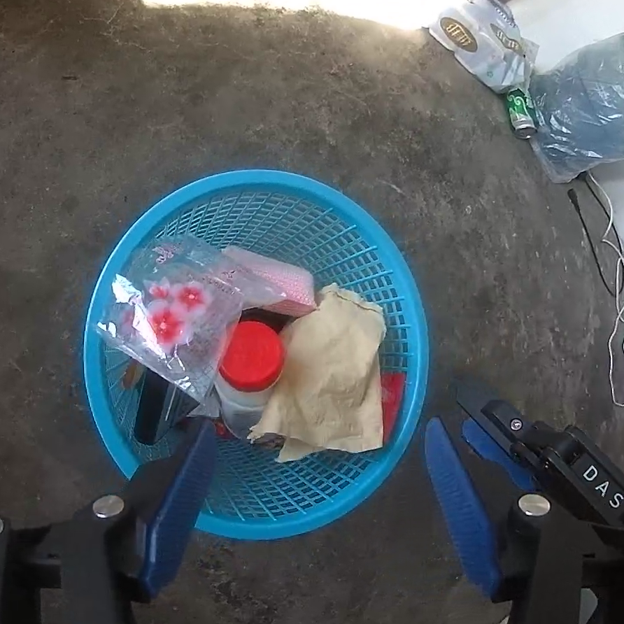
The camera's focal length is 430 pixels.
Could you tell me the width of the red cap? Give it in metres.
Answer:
0.033
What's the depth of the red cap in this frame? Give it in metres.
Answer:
0.242
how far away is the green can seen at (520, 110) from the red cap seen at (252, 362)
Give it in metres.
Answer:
0.854
